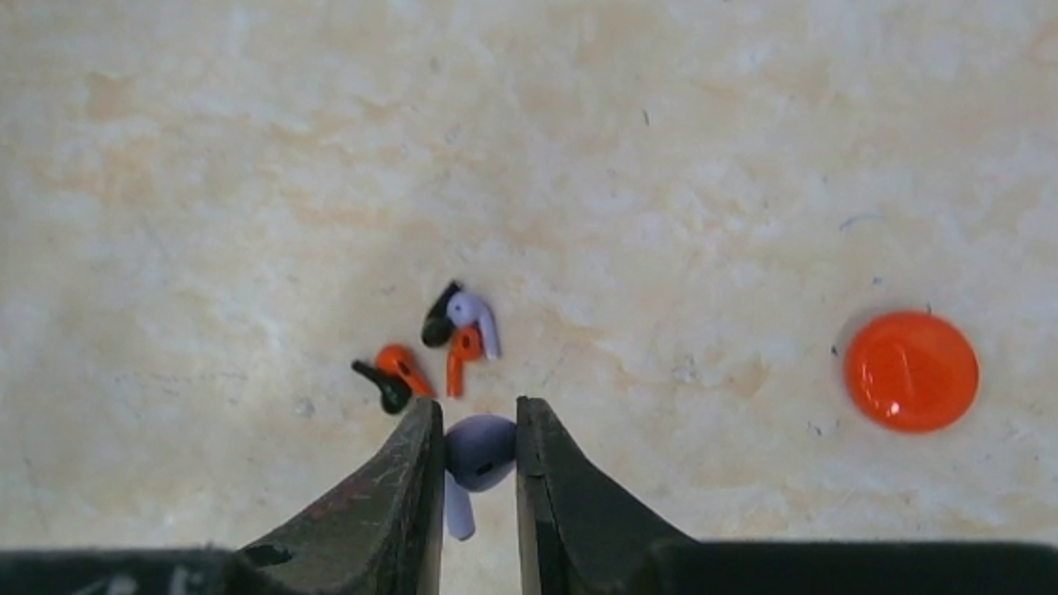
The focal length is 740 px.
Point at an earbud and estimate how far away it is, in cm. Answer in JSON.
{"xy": [466, 307], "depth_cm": 32.6}
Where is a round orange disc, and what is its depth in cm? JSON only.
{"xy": [909, 364], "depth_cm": 28.6}
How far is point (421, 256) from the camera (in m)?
0.345
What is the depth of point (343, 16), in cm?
37.6
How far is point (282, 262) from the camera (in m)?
0.355
